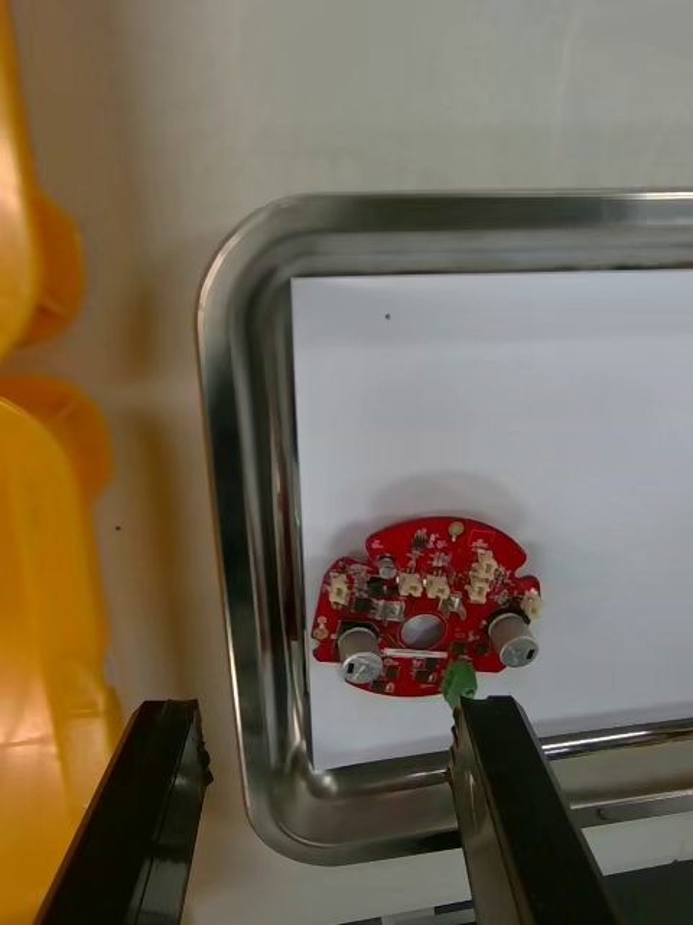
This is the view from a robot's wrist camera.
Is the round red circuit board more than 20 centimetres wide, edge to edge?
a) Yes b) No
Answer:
b
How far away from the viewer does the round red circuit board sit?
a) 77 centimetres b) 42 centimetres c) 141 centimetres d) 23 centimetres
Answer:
d
